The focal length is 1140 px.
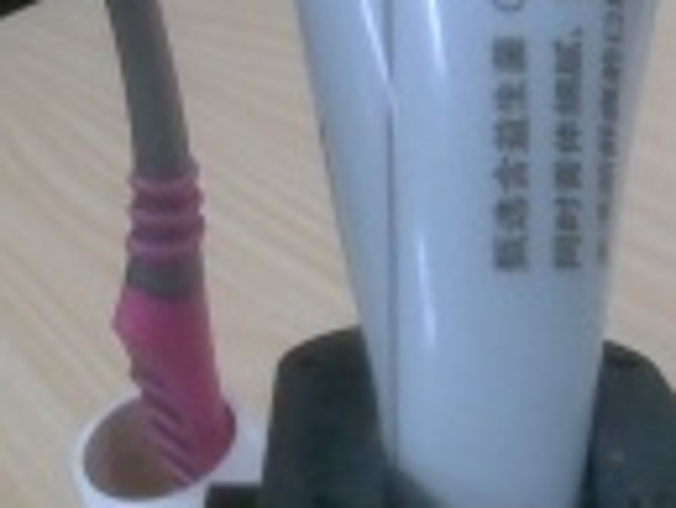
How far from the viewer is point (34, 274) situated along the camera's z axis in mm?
351

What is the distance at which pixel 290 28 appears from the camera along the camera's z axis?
452 millimetres

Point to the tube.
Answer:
[474, 112]

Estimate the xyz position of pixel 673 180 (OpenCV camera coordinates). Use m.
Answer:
(0.096, -0.021, 0.328)

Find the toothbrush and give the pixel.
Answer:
[138, 144]

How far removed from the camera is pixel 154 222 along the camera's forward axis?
130 millimetres

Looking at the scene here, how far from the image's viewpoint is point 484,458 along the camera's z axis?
3.06 inches

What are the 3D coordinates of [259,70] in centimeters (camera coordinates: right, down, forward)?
(-2.9, -6.7, 42.8)

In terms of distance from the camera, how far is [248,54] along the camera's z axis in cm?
44.1

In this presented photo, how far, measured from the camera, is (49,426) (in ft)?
0.966

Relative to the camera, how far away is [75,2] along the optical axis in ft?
1.688

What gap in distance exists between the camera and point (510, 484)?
0.256 feet
